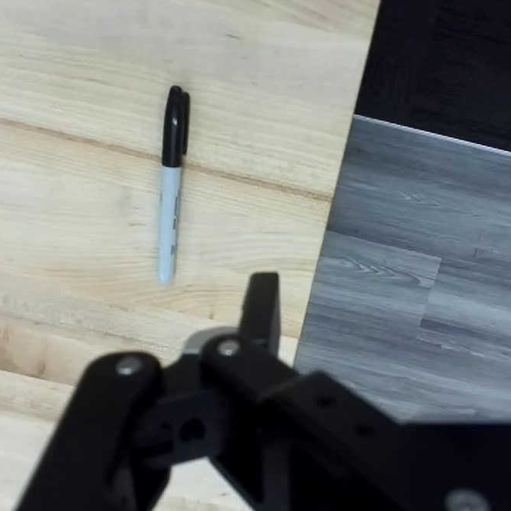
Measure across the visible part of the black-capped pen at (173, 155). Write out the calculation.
Actual size ≈ 13.8 cm
Opposite edges: (166, 284), (178, 86)
Size in pixels = √((178 − 166)² + (284 − 86)²) = 198 px
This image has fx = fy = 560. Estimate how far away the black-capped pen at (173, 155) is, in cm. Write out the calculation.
Depth = focal length × actual size / size in pixels = 560 × 13.8 / 198 = 39.0 cm
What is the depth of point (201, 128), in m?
0.365
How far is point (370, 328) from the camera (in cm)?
142.5
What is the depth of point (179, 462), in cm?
11.5
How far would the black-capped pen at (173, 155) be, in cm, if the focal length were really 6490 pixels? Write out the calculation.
Depth = focal length × actual size / size in pixels = 6490 × 13.8 / 198 = 452.3 cm
